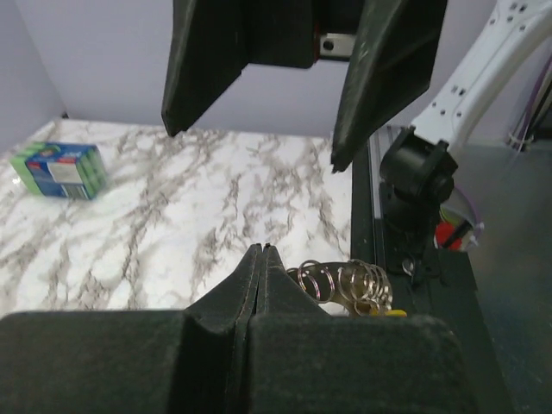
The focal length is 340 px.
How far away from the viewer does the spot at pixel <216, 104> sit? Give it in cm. 75.5 centimetres
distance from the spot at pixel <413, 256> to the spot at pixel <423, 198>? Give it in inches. 3.4 inches
